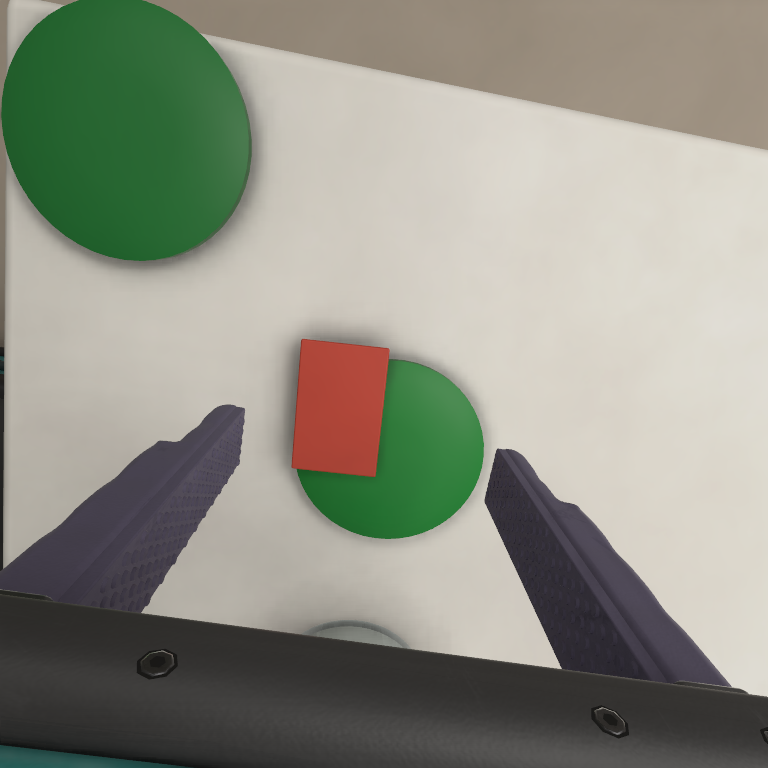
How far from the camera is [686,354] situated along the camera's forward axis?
295 millimetres

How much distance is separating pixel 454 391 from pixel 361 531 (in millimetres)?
101

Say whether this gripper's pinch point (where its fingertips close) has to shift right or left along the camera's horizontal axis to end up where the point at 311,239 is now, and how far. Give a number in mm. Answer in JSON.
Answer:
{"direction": "left", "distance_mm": 33}

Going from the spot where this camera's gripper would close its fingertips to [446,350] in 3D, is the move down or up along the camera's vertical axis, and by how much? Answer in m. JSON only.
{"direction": "up", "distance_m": 0.048}

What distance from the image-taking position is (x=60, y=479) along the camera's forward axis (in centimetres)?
30.7

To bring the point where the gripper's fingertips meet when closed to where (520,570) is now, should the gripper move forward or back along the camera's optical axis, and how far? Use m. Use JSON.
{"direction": "back", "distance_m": 0.045}

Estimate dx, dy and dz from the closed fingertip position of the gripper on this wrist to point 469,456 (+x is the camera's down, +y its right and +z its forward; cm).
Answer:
(1.3, 5.6, 8.9)

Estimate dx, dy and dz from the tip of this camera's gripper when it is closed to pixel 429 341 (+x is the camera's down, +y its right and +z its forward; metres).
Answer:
(-0.053, 0.032, 0.084)

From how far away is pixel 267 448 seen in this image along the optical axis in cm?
30.4

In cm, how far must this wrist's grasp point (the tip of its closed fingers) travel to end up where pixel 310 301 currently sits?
11.3

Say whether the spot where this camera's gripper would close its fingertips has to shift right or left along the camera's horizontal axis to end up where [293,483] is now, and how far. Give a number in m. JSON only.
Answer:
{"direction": "left", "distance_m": 0.048}

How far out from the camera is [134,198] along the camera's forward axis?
0.832 ft

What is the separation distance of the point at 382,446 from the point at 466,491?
58mm

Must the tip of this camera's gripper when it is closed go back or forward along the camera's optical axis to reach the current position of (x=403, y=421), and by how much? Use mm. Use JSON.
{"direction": "forward", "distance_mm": 81}

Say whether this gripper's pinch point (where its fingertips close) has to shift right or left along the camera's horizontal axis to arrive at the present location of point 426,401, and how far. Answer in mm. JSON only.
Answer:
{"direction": "right", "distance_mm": 30}

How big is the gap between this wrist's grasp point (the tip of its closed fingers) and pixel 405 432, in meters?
0.08

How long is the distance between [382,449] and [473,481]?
5.8cm

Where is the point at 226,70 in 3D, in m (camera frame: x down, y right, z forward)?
(-0.151, -0.076, 0.246)

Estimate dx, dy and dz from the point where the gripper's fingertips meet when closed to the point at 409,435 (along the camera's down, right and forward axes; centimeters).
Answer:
(0.0, 2.1, 8.3)

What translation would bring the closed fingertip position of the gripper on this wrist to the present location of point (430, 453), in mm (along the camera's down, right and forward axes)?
(11, 33, 86)
